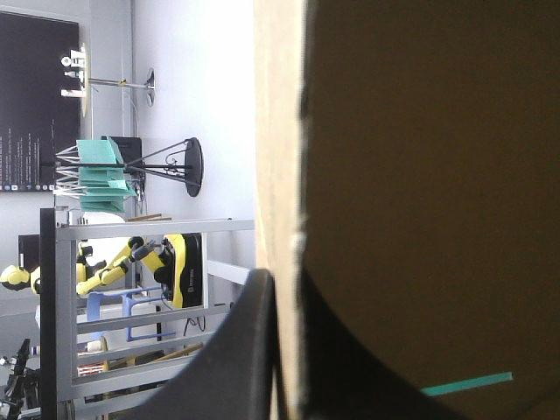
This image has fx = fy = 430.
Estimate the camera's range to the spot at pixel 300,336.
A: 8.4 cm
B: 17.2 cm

A

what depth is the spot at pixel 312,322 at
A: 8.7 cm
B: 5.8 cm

A

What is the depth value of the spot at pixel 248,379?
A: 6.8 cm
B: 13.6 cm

A

